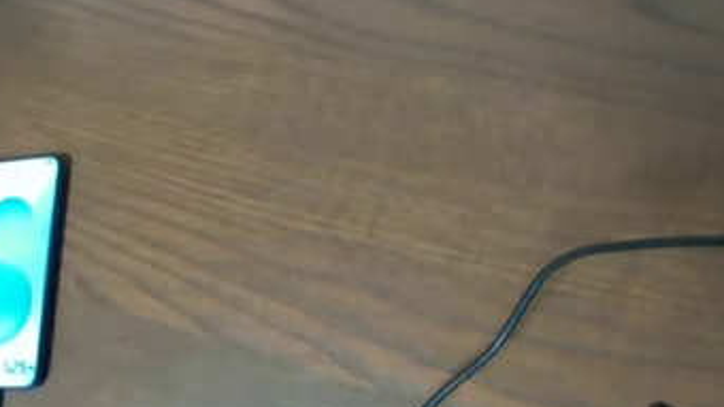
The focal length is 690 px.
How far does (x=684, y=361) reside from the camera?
14.22 inches

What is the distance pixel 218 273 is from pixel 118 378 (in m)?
0.09

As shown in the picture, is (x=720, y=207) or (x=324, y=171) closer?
(x=720, y=207)

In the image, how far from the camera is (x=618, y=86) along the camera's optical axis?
41.2cm

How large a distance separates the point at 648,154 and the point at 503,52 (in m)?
0.10

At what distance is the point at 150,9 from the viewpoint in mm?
490

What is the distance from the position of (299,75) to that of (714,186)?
24.5cm

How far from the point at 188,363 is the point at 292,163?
139mm

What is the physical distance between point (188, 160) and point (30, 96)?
14.3 cm

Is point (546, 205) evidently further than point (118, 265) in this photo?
No

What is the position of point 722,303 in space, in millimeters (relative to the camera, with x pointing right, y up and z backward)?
(180, -51, -367)

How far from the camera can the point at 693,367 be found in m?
0.36

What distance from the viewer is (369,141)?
0.43 meters

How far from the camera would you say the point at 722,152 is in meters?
0.39

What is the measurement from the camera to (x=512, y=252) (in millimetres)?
393

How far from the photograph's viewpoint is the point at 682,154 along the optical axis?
0.39 metres

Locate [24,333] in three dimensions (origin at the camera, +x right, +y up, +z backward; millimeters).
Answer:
(-218, -83, -419)

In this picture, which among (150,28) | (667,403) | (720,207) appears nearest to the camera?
(667,403)

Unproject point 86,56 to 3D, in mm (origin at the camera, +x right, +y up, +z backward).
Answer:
(-200, 107, -488)

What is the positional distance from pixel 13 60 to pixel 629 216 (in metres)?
0.43

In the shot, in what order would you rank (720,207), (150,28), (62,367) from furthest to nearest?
(150,28) > (62,367) > (720,207)

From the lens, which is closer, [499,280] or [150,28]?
[499,280]

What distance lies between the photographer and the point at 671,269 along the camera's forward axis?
376mm
